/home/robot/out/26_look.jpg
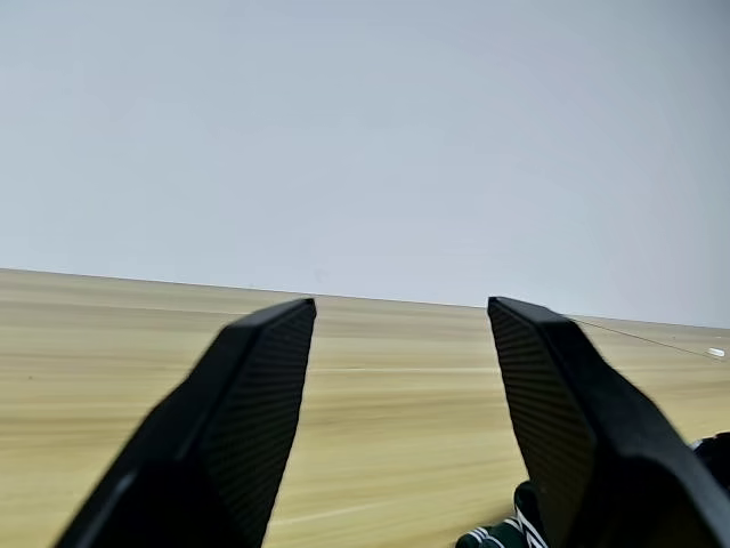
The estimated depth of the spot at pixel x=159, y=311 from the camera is 0.464 metres.
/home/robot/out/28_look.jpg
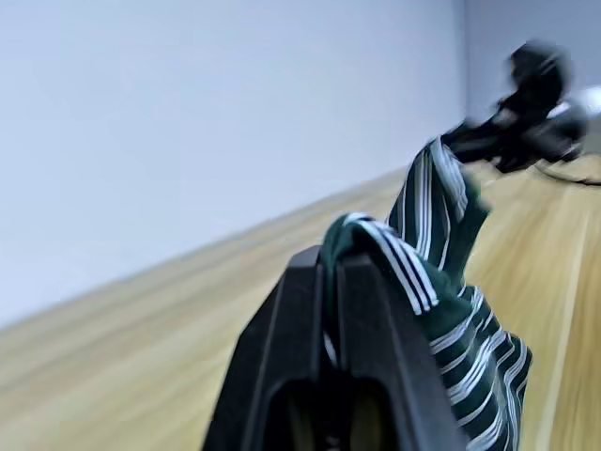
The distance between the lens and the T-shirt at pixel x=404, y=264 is 0.081 metres.
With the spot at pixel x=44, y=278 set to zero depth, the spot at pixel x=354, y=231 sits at -0.453 metres.
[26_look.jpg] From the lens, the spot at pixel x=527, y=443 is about 0.077 metres away.
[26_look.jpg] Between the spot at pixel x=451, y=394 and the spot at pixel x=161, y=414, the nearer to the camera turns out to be the spot at pixel x=161, y=414.
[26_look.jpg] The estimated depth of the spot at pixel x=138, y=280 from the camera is 0.546 metres.
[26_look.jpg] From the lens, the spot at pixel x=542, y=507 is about 0.071 metres away.
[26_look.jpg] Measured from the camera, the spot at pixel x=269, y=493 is 0.074 metres away.
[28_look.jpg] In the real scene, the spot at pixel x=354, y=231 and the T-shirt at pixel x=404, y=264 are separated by 0.017 metres, point to point.
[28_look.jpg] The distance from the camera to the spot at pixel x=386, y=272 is 0.081 metres.
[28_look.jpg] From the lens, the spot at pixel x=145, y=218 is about 0.628 metres away.
